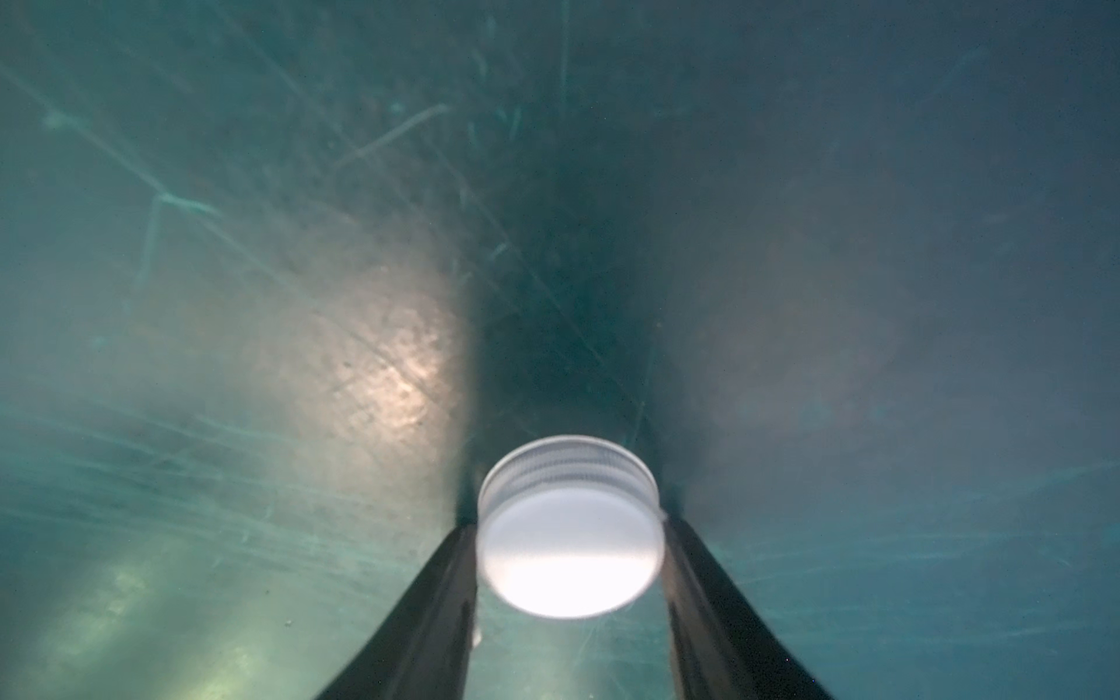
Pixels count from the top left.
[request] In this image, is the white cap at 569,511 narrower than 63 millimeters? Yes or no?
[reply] Yes.
